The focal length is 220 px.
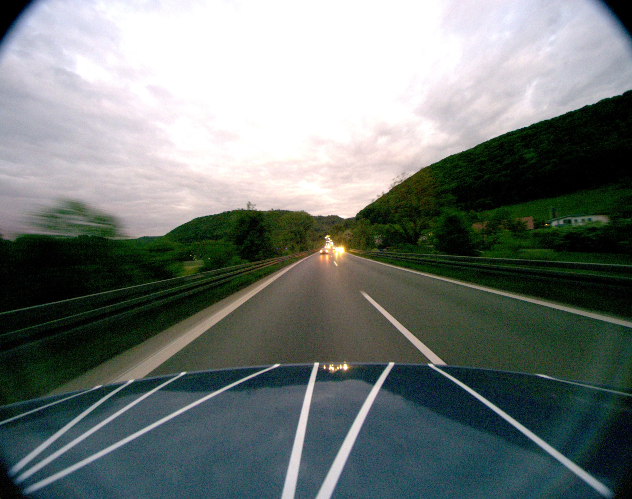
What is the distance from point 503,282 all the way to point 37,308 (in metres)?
19.4

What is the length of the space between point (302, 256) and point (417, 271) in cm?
2539

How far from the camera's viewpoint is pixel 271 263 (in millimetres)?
17619

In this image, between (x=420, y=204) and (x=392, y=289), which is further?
(x=420, y=204)

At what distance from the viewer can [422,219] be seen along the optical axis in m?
36.4

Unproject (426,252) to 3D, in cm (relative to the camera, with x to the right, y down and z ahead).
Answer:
(1276, 5, 2595)

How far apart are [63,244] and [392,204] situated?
101ft

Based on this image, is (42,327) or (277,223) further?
(277,223)

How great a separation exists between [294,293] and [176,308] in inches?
152

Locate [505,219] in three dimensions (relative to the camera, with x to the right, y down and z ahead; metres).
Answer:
(60.83, -10.55, 71.81)

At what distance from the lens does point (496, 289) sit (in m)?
7.55

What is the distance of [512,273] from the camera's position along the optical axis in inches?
279

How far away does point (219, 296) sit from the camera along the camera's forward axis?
7.40 meters

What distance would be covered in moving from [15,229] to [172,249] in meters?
5.89

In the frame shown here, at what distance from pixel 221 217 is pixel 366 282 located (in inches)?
1479

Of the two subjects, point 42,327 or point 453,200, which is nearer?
point 42,327

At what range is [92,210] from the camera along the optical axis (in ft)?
33.8

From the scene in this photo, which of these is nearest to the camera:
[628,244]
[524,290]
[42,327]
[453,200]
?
[42,327]

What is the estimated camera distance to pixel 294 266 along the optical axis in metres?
20.4

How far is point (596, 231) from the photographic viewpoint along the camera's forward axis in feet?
174

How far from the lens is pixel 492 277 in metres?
7.91

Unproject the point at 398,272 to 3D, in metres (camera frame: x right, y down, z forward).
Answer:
(5.20, 1.28, 14.15)

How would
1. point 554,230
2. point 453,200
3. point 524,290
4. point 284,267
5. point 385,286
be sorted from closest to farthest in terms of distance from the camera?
point 524,290
point 385,286
point 284,267
point 453,200
point 554,230
